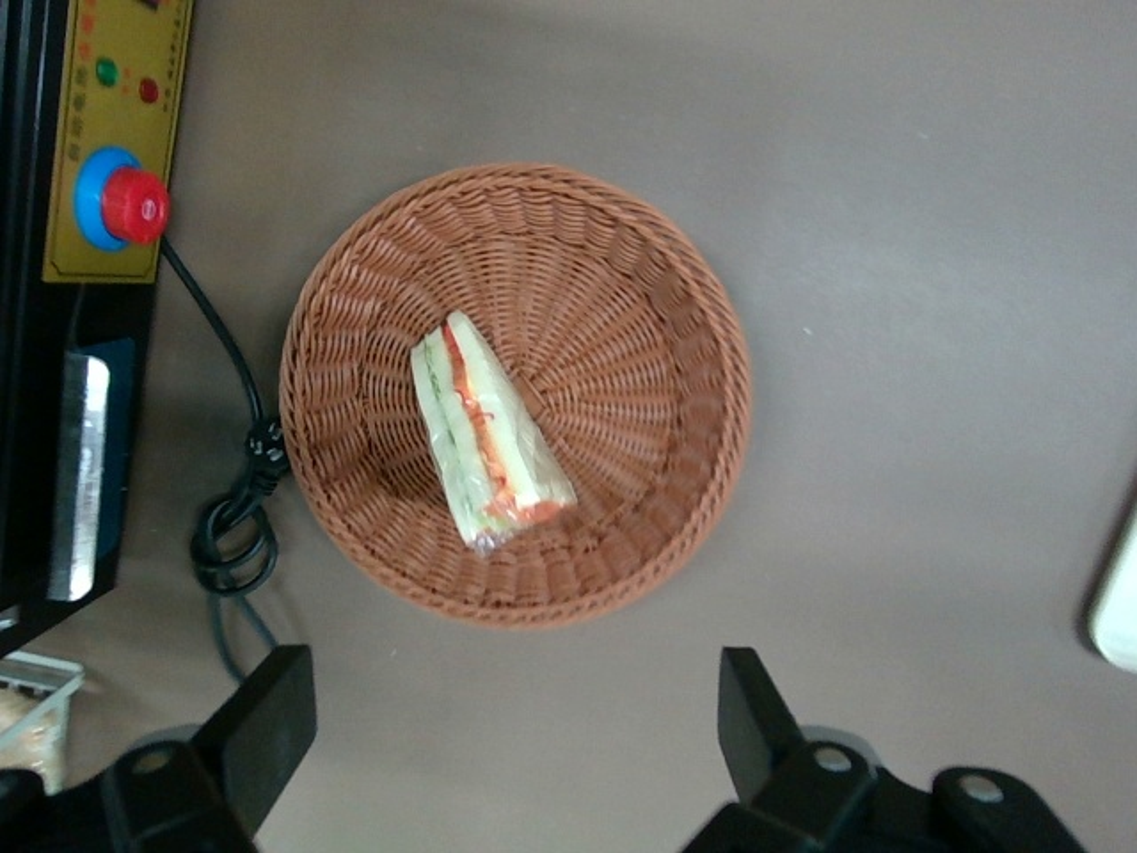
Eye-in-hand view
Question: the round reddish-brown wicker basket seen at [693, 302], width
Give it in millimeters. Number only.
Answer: 291

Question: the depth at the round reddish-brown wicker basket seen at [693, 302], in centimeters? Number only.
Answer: 42

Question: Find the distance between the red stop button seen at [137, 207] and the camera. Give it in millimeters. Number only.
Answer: 380

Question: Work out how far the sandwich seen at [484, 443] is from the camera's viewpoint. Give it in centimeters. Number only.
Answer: 38

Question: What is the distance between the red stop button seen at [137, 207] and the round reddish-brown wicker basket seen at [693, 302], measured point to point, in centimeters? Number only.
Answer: 32

